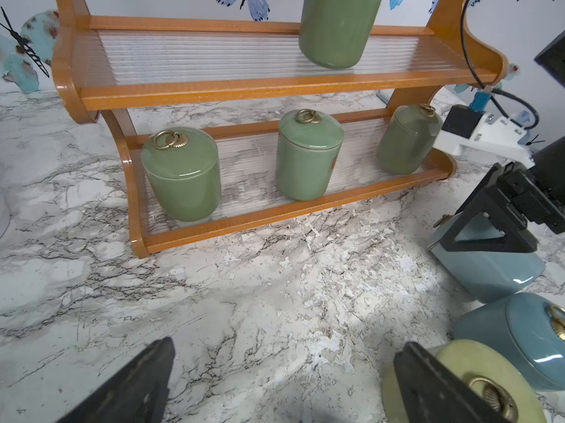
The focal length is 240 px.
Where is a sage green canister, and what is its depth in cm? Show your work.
Pixel: (337, 22)
Edge pixels: (299, 34), (369, 34)
Apparent span = 369 - 299 = 70 px
Actual span ≈ 7.2 cm
Depth = focal length · actual span / apparent span = 240 · 7.2 / 70 = 24.7 cm
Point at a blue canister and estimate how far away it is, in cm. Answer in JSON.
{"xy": [527, 328], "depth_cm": 20.8}
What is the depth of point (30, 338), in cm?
22.1
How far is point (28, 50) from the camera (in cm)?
37.0
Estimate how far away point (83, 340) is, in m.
0.23
